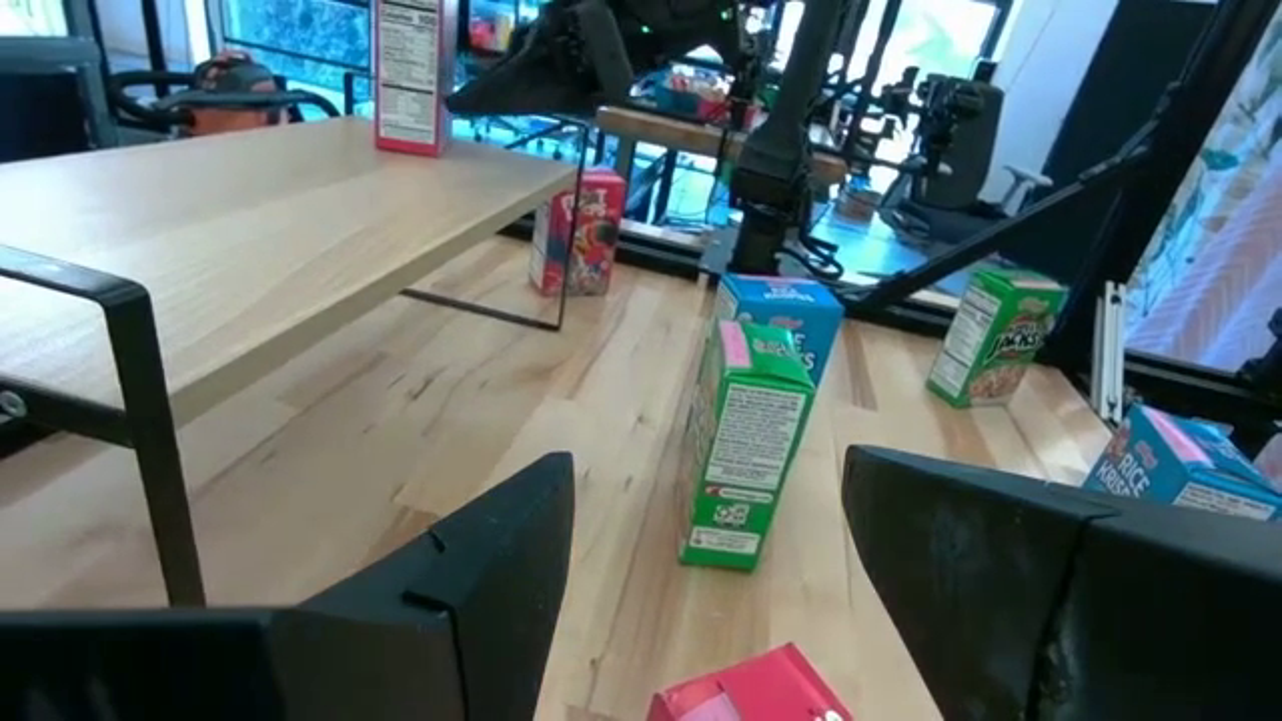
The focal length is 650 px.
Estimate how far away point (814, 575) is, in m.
0.371
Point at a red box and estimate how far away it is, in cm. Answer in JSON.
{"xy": [772, 689], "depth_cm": 15.1}
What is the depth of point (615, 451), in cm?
44.1
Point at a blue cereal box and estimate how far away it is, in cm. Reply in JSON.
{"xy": [790, 303], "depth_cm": 40.7}
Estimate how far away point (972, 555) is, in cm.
7.1
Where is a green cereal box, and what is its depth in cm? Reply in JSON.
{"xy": [754, 387], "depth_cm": 30.5}
